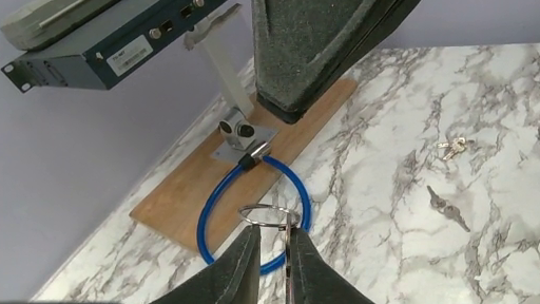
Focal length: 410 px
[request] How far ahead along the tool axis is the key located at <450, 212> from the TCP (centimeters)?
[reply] roughly 23.2 centimeters
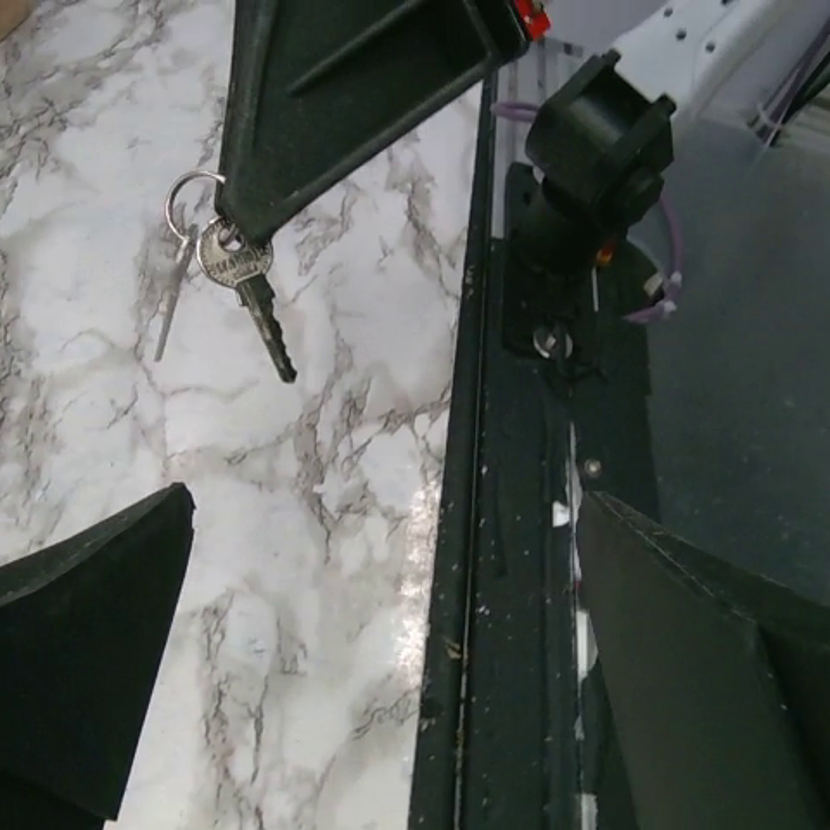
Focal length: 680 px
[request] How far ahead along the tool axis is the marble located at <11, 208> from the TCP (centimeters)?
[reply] roughly 30.8 centimeters
